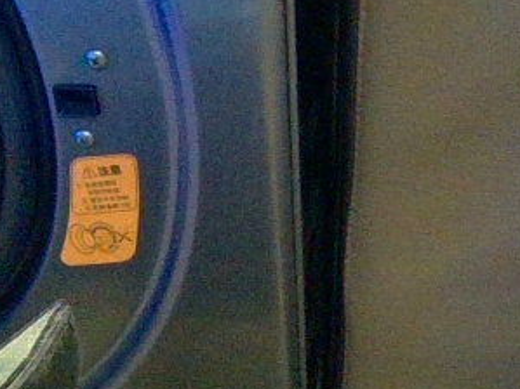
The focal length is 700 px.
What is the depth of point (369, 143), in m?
0.318
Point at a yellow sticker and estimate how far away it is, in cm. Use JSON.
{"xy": [103, 226], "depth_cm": 32.3}
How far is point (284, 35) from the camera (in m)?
0.272
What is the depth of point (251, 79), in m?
0.277
